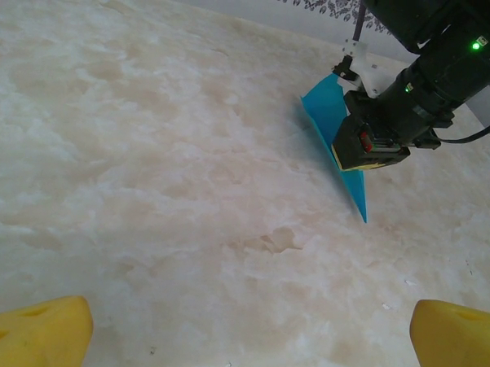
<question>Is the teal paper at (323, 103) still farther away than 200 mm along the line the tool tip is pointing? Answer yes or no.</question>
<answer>yes</answer>
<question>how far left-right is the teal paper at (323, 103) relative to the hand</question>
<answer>right by 9.2 cm</answer>
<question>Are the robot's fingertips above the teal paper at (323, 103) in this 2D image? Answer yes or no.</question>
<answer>no</answer>
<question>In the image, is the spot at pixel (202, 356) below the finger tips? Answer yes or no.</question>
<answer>yes</answer>
